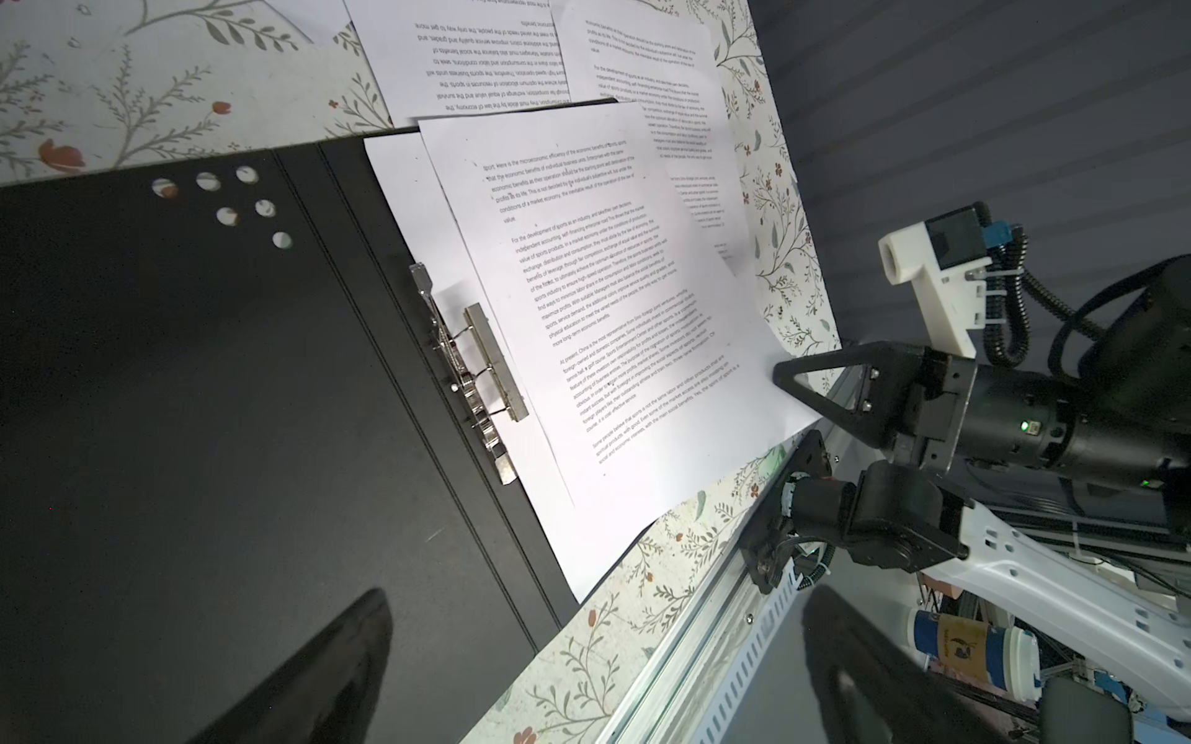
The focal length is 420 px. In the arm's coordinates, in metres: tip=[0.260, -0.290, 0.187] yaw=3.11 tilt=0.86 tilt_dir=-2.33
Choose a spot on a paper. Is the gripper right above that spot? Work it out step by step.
Paper: pixel (456, 55)
Where the gripper would land: (399, 508)
Gap right in the image ≈ 0.017 m
Gap up in the image ≈ 0.260 m
Image right, in the arm's axes = (cos(yaw), sin(yaw)) = (cos(3.11), sin(3.11)) = (-1.000, 0.032)
Image up, in the arm's axes = (-sin(yaw), cos(yaw)) = (-0.032, -1.000)
Move = gap right · image right + gap up · image up = 0.017 · (-1.000, 0.032) + 0.260 · (-0.032, -1.000) = (-0.025, -0.259) m
New position = tip + move = (0.260, -0.290) + (-0.025, -0.259) = (0.235, -0.549) m
Length of the move = √((-0.025)² + (-0.259)²) = 0.260 m
Lined up (within 0.02 m)? 0.260 ≥ 0.02, so no
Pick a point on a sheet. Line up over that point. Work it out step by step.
Sheet: pixel (642, 347)
Where the gripper would land: (399, 508)
Gap right in the image ≈ 0.184 m
Gap up in the image ≈ 0.104 m
Image right, in the arm's axes = (cos(yaw), sin(yaw)) = (cos(3.11), sin(3.11)) = (-1.000, 0.032)
Image up, in the arm's axes = (-sin(yaw), cos(yaw)) = (-0.032, -1.000)
Move = gap right · image right + gap up · image up = 0.184 · (-1.000, 0.032) + 0.104 · (-0.032, -1.000) = (-0.187, -0.098) m
New position = tip + move = (0.260, -0.290) + (-0.187, -0.098) = (0.073, -0.388) m
Length of the move = √((-0.187)² + (-0.098)²) = 0.211 m
Lined up to begin with (within 0.02 m)? 0.211 ≥ 0.02, so no
